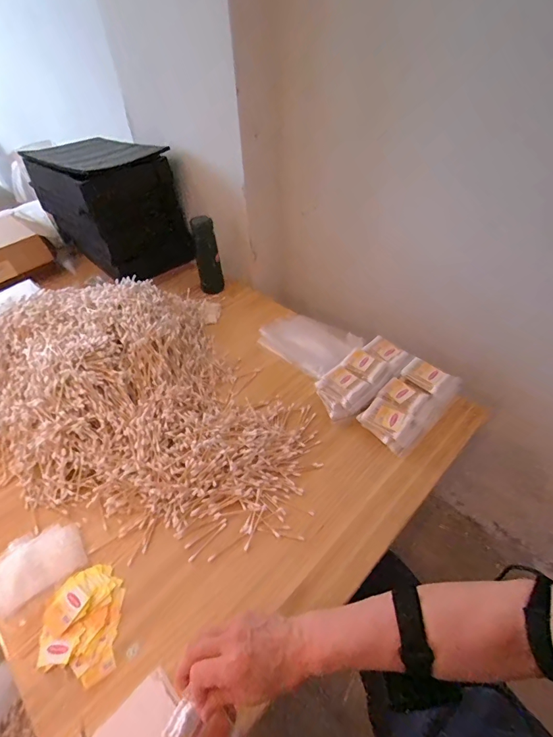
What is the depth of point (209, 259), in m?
0.91
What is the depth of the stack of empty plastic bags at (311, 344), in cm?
79.7
